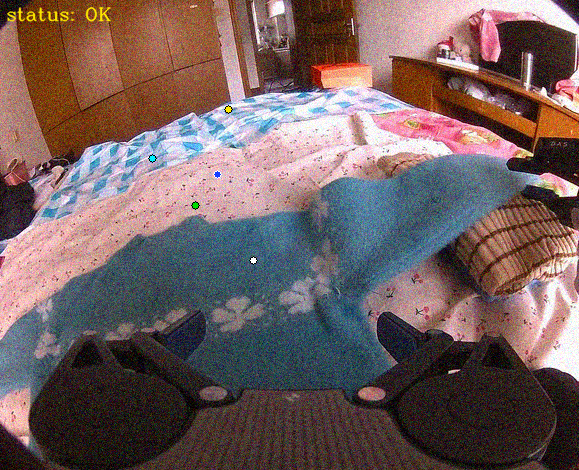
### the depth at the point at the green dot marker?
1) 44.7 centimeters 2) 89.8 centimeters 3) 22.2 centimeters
1) 44.7 centimeters

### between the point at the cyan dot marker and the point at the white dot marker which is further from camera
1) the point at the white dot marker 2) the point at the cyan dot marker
2) the point at the cyan dot marker

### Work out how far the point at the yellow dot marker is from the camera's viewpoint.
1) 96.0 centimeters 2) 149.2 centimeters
1) 96.0 centimeters

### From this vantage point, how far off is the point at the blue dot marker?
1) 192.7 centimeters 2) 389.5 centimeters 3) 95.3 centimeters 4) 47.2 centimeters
4) 47.2 centimeters

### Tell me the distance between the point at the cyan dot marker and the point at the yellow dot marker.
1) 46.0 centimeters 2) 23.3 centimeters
1) 46.0 centimeters

